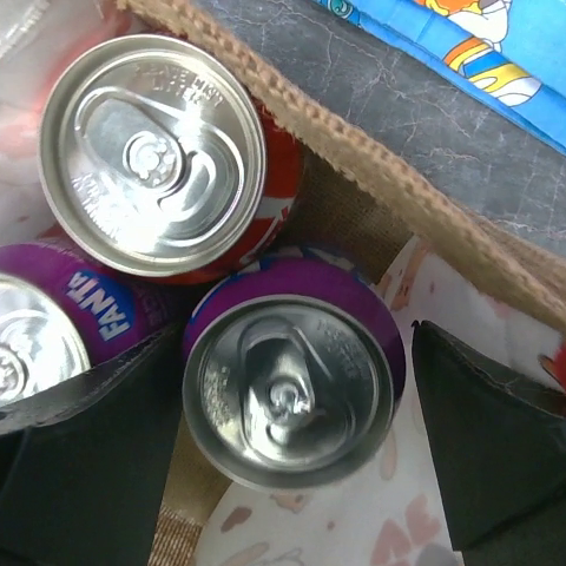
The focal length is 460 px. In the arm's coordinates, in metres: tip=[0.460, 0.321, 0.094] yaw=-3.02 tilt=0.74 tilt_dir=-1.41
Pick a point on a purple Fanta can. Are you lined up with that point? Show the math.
Purple Fanta can: at (294, 386)
Spot straight below the gripper: (299, 336)
Error right in the image: about 0.001 m
Error up in the image: about -0.003 m
Image right, in the arm's axes = (cos(yaw), sin(yaw)) = (cos(-3.02), sin(-3.02)) = (-0.993, -0.121)
Image up, in the arm's axes = (-sin(yaw), cos(yaw)) = (0.121, -0.993)
Move = error right * image right + error up * image up = 0.001 * (-0.993, -0.121) + (-0.003) * (0.121, -0.993) = (-0.001, 0.003) m
New position = tip + move = (0.460, 0.321) + (-0.001, 0.003) = (0.459, 0.324) m
Distance to move = sqrt((-0.001)^2 + 0.003^2) = 0.003 m
Lined up (within 0.02 m)? 0.003 < 0.02, so yes
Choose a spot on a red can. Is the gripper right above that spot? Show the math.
Red can: at (170, 173)
Spot straight below the gripper: (299, 336)
Error right in the image: about -0.027 m
Error up in the image: about 0.048 m
Image right, in the arm's axes = (cos(yaw), sin(yaw)) = (cos(-3.02), sin(-3.02)) = (-0.993, -0.121)
Image up, in the arm's axes = (-sin(yaw), cos(yaw)) = (0.121, -0.993)
Move = error right * image right + error up * image up = -0.027 * (-0.993, -0.121) + 0.048 * (0.121, -0.993) = (0.033, -0.044) m
New position = tip + move = (0.460, 0.321) + (0.033, -0.044) = (0.493, 0.277) m
Distance to move = sqrt(0.033^2 + (-0.044)^2) = 0.055 m
Lined up (within 0.02 m)? 0.055 >= 0.02, so no
